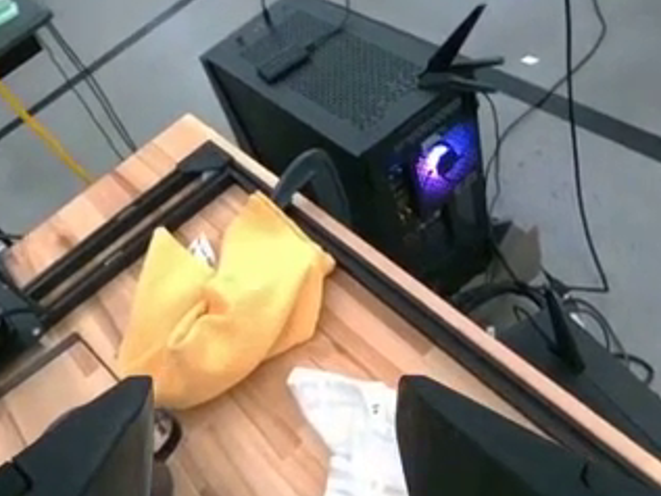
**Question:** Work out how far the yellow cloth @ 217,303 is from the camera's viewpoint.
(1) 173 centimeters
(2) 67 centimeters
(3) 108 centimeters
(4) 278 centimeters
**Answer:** 2

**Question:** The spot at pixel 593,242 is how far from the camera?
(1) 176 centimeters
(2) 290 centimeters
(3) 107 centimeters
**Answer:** 1

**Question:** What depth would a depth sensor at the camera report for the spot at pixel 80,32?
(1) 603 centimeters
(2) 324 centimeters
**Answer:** 2

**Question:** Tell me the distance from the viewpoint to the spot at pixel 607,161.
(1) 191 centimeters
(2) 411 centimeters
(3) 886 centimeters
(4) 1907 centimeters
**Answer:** 1

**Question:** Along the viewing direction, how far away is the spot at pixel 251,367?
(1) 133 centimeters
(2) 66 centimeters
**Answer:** 2

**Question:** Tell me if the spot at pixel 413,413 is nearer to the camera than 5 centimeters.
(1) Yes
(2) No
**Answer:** 2

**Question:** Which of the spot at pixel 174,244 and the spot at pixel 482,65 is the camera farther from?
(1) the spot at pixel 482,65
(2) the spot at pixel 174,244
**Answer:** 1

